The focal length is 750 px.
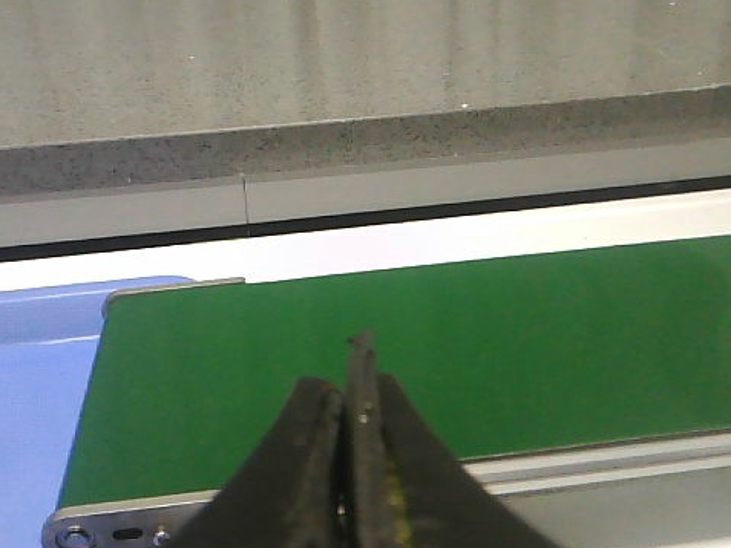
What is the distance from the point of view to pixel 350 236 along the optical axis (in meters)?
0.610

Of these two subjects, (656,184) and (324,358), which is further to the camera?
(656,184)

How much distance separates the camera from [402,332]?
38.6cm

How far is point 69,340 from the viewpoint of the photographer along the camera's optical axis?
490mm

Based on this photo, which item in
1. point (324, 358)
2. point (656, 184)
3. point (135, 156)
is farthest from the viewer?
point (656, 184)

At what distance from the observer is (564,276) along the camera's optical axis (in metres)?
0.426

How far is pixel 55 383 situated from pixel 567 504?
0.301m

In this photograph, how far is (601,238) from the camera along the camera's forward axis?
23.46 inches

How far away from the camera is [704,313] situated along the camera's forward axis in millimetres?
393

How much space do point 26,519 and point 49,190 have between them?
0.888 ft

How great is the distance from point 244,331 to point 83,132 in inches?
10.14

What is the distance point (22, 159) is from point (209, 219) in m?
0.144

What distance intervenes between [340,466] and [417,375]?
0.838ft

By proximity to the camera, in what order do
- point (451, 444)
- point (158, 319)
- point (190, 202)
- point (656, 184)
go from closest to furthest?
point (451, 444)
point (158, 319)
point (190, 202)
point (656, 184)

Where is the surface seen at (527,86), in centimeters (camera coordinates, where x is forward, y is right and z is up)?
(62.1, 13.4, 15.5)

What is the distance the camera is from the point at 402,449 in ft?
0.303

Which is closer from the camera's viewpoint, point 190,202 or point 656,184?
point 190,202

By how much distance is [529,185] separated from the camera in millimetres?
633

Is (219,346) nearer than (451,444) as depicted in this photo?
No

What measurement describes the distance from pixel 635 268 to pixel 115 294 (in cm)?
29.3

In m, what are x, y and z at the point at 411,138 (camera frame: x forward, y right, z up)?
(0.584, 0.036, 0.106)

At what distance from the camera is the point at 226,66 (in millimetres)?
684

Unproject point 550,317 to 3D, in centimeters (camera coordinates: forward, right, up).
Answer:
(39.3, 9.6, -2.2)
